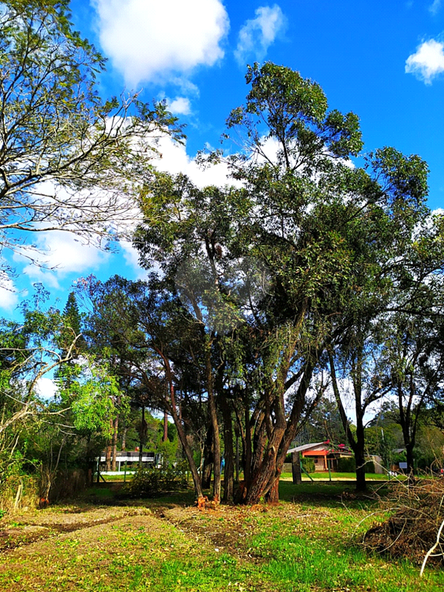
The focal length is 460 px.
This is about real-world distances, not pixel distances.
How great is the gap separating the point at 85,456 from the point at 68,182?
12.7 metres

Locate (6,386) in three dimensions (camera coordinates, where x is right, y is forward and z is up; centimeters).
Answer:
(-400, 857, -168)

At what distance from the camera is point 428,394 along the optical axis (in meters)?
15.3

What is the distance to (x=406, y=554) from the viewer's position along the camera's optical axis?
18.1 feet

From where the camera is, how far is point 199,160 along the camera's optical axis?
11.4m

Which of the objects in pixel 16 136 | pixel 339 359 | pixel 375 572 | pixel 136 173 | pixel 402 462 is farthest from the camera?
pixel 402 462

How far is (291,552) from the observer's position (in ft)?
20.2

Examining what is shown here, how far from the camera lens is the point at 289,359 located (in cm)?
1018

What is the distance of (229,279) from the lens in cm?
1116

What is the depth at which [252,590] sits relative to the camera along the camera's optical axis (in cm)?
473

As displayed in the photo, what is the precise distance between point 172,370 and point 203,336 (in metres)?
2.84

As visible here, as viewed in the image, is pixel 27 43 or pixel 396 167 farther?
pixel 396 167

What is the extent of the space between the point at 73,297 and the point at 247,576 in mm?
8889

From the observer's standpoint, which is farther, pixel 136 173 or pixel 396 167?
pixel 396 167

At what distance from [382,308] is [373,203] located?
251 cm

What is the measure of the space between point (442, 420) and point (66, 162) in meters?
14.8

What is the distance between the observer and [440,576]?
194 inches

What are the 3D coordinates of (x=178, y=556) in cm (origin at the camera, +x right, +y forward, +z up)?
(-58, 613, -347)

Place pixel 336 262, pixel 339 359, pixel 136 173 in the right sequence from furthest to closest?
pixel 339 359, pixel 336 262, pixel 136 173

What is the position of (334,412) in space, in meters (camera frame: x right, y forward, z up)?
(3.70, 15.08, -3.81)

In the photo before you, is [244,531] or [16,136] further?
[244,531]

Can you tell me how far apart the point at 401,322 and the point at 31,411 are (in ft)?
28.2

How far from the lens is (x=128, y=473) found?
2181cm
